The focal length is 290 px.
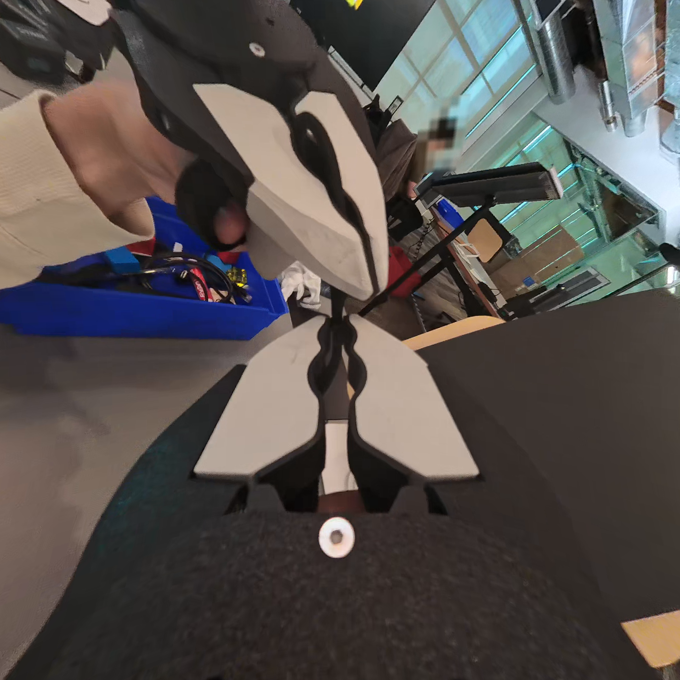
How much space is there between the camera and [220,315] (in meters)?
0.386

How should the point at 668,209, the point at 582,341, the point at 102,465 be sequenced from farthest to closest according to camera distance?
1. the point at 668,209
2. the point at 582,341
3. the point at 102,465

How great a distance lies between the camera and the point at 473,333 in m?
0.378

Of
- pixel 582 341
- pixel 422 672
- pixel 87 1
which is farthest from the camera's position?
pixel 87 1

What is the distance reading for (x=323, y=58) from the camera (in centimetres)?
13.5

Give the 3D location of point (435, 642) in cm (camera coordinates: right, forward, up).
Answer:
(1.3, 3.9, -4.1)

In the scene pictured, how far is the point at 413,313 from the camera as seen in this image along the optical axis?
9.469ft

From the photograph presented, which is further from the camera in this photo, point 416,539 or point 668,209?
point 668,209

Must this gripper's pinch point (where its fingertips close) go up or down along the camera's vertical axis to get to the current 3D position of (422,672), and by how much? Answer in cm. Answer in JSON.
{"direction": "down", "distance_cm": 5.2}

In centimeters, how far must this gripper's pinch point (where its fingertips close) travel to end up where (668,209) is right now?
565.0

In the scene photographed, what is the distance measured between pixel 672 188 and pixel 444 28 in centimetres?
376.7

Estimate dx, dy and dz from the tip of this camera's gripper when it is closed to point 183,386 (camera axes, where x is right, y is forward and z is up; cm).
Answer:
(-20.5, 23.2, -7.1)

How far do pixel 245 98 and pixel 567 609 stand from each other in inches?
6.21

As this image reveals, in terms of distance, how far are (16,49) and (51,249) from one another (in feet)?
1.949

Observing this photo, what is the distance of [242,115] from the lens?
101mm

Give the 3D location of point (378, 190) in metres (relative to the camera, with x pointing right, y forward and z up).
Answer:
(0.016, 0.119, 0.063)

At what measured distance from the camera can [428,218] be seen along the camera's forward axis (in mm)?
3987

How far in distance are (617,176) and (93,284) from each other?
604.6 cm

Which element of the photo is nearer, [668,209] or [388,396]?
[388,396]

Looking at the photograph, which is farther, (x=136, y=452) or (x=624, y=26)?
(x=624, y=26)

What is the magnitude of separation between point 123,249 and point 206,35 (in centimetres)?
38.5

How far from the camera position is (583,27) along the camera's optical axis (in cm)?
399.2

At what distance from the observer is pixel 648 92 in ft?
11.100

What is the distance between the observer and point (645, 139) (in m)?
3.844

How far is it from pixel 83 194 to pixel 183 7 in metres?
0.118

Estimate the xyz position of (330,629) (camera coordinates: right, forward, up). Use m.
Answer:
(-0.001, 0.040, -0.040)

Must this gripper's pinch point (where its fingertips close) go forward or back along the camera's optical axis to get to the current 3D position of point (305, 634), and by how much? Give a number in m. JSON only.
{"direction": "back", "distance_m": 0.104}
